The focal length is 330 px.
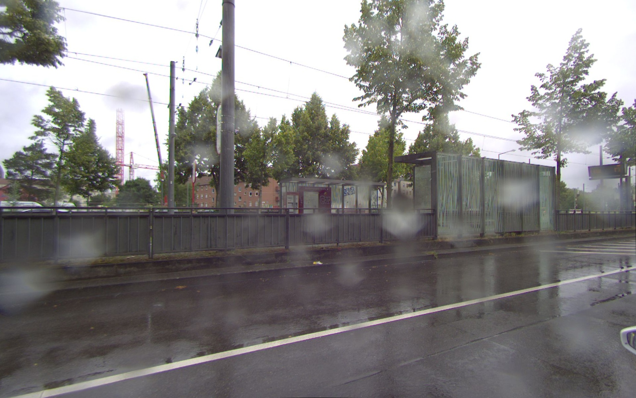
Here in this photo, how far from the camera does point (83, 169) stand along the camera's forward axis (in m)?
24.1

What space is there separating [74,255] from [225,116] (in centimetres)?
386

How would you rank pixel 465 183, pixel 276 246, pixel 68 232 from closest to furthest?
pixel 68 232, pixel 276 246, pixel 465 183

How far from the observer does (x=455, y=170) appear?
10824mm

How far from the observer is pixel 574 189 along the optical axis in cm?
3522

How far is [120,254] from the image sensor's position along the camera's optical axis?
6.04 m

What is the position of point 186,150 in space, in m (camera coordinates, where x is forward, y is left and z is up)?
(26.66, 10.95, 4.02)

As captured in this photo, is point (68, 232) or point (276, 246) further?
point (276, 246)

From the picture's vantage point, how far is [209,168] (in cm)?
3056

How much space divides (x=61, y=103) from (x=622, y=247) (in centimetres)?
2269

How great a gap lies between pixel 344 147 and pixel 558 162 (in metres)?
21.0

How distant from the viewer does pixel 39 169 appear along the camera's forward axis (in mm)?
75777

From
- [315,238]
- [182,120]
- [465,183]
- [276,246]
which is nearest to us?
[276,246]

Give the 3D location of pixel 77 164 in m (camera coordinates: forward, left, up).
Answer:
(24.34, 18.11, 2.65)

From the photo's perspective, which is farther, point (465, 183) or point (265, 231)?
point (465, 183)

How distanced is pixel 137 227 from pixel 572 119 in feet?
53.4

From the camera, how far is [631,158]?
1912cm

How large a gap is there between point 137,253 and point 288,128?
1426 cm

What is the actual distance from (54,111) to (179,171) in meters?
15.0

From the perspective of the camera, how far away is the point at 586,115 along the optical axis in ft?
46.1

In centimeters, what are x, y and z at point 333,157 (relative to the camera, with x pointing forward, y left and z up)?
(3378, -137, 439)

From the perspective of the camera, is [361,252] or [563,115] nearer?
[361,252]

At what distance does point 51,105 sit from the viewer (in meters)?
14.3
